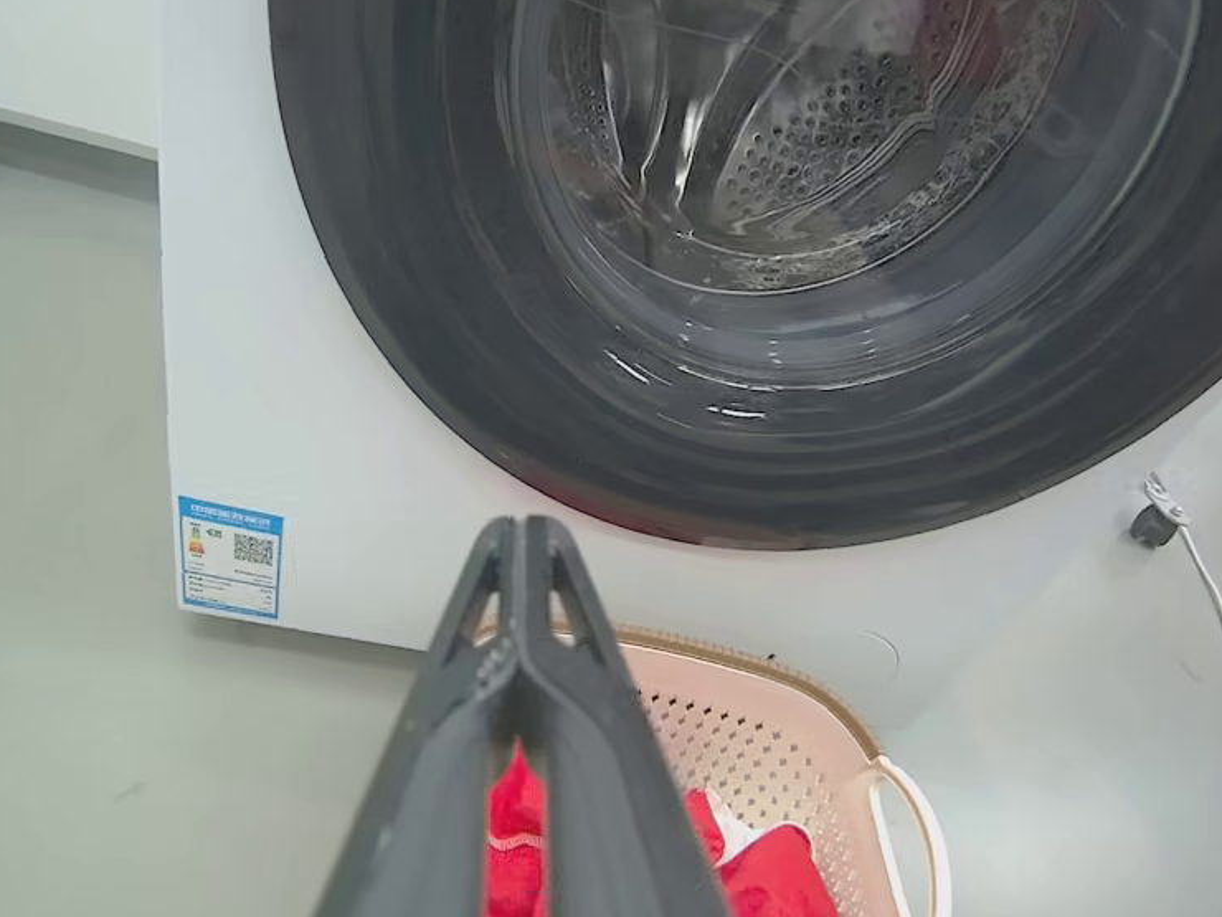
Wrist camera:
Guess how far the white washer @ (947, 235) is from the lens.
43.0 cm
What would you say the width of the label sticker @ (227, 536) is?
7.1 cm
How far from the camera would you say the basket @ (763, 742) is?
55.1 cm
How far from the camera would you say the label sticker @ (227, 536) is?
54.8 cm
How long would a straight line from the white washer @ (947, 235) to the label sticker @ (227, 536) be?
47.5 cm
